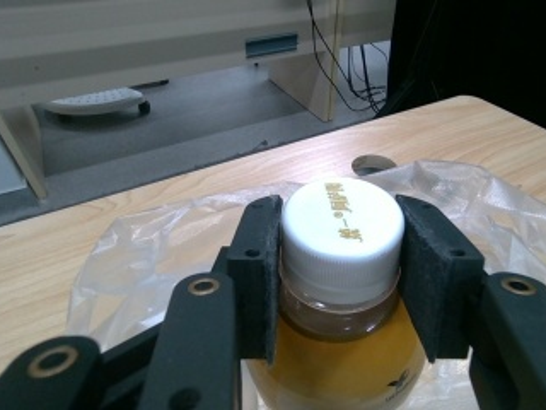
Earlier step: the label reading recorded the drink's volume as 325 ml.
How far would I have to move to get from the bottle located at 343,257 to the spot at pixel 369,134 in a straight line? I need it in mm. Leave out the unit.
393
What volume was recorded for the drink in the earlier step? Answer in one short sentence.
The recorded volume was 325 ml.
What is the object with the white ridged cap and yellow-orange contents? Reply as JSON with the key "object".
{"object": "bottle"}
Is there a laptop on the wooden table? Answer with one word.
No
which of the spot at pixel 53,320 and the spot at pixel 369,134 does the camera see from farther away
spot at pixel 369,134
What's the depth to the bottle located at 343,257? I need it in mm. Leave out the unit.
77
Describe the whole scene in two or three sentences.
A dark gripper holds a bottle with a white cap and yellow-orange contents above a light wooden table. A crumpled clear plastic bag is spread out on the table around it. In the background there is a grey floor, pale office furniture and some hanging black cables.
